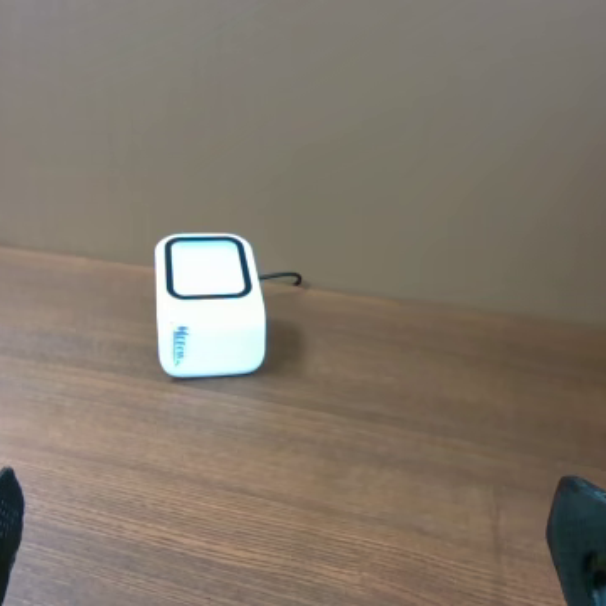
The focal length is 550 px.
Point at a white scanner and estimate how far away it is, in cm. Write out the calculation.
Pixel: (211, 303)
Endpoints: (156, 307), (264, 302)
Size in pixels = sqrt((264 - 156)**2 + (307 - 302)**2) = 108 px
True size ~ 8.8 cm
Distance from the camera = focal length * true size / size in pixels = 550 * 8.8 / 108 = 44.8 cm
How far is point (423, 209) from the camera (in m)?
0.583
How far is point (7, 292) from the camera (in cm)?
58.6
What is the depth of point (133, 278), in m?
0.636
